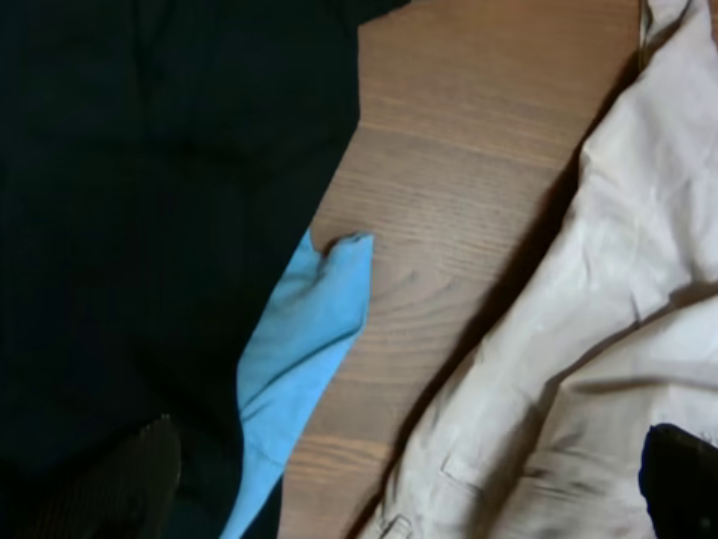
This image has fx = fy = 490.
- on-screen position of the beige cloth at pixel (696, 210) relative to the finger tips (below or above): above
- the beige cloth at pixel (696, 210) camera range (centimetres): 35.4
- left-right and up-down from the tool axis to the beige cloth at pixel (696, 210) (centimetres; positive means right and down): (+20.7, +4.4)
